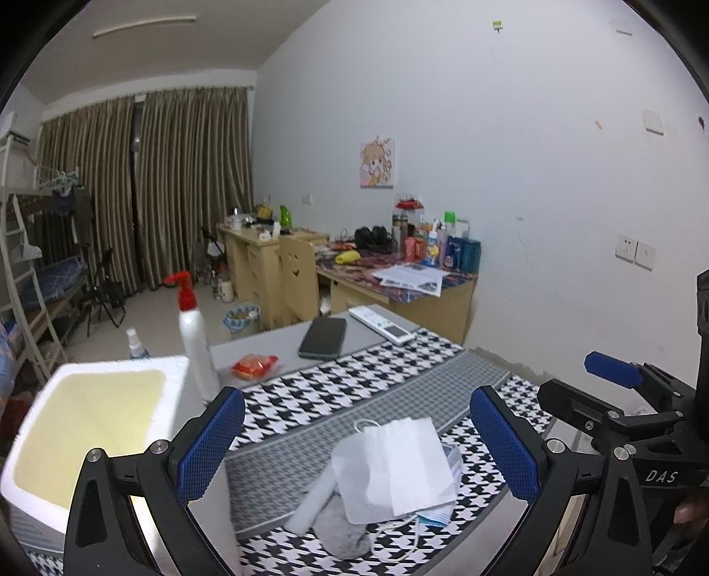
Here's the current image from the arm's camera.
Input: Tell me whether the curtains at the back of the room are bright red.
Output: No, they're brownish.
Input: Tell me the distance between the spot at column 129, row 296 and the houndstooth cloth at column 355, row 377.
Output: 3.79 meters
Input: Which is nearest the camera out of the spot at column 129, row 296 and the spot at column 208, row 389?
Output: the spot at column 208, row 389
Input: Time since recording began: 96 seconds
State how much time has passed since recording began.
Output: 96 seconds have passed since recording began.
Input: camera to the houndstooth cloth at column 355, row 377 distance pls
Output: 0.46 meters
Input: Which of the two, the spot at column 276, row 160 or the spot at column 460, row 468, is further from the camera?
Output: the spot at column 276, row 160
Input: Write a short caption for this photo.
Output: Gripper over a dorm room table
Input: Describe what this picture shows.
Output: A black gripper with blue pads is held over a table with a patterned black-and-white cloth, in a room with desks, a bunk bed and long curtains.
